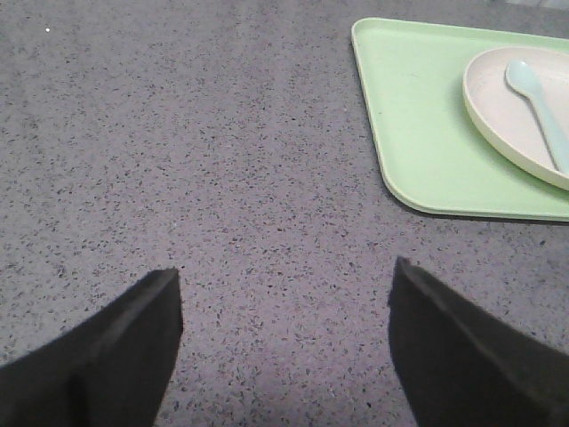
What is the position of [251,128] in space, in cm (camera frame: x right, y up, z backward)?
(-2.8, 5.4, -36.2)

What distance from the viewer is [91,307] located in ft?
0.815

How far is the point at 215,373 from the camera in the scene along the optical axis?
0.769 feet

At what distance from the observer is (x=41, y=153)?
31.6 cm

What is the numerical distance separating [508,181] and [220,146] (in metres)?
0.235

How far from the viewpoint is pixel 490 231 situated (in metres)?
0.324

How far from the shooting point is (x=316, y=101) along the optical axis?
397 mm

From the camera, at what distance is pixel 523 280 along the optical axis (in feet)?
0.983

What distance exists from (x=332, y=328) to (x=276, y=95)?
22.0 centimetres

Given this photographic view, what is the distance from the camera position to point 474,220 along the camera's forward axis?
329 mm

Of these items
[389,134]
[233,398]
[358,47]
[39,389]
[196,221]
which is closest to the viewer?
[39,389]

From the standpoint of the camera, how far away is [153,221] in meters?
0.290

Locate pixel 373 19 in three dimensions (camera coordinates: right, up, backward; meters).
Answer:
(0.097, 0.192, -0.483)

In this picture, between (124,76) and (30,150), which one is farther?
(124,76)

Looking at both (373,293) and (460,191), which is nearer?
(373,293)

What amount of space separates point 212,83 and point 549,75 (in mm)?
348

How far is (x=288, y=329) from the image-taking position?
255 mm

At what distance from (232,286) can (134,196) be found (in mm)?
97

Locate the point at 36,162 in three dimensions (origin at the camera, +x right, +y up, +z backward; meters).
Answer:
(-0.176, 0.022, -0.310)

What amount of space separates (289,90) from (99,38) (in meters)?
0.187

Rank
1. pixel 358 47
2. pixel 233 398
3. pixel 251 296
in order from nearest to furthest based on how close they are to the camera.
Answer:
pixel 233 398 → pixel 251 296 → pixel 358 47

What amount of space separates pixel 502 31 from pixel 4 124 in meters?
0.535

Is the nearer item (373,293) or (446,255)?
(373,293)
